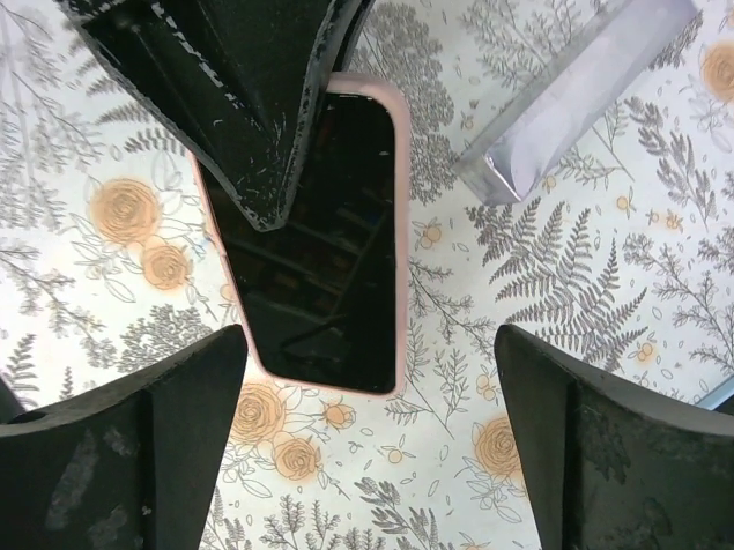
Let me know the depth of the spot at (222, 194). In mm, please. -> 162
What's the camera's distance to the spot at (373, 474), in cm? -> 29.7
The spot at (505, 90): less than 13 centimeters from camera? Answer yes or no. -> No.
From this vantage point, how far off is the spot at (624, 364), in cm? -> 31.8
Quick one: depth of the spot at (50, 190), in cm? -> 27.1
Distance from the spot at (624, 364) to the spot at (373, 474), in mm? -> 193
